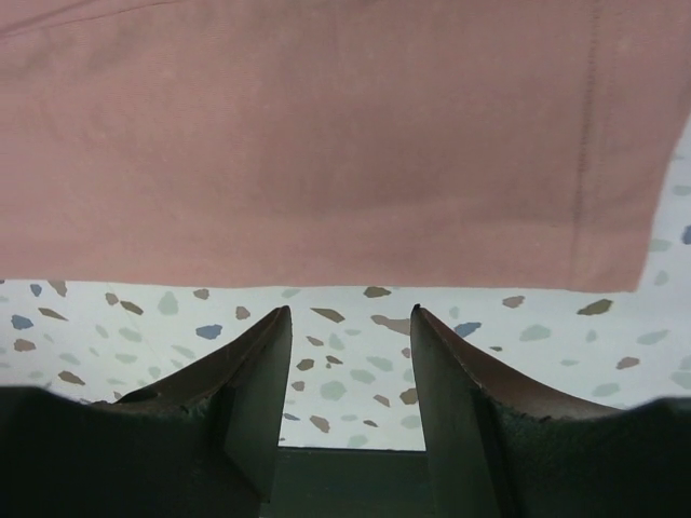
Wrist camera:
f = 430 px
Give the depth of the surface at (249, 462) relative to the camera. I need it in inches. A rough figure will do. 4 in.
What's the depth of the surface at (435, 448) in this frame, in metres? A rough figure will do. 0.11 m.
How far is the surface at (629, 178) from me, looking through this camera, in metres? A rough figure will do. 0.16 m.
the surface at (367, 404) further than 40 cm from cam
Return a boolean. False
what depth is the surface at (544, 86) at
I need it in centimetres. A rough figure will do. 15 cm.
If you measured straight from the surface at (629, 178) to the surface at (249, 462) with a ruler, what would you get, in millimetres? 166 mm.
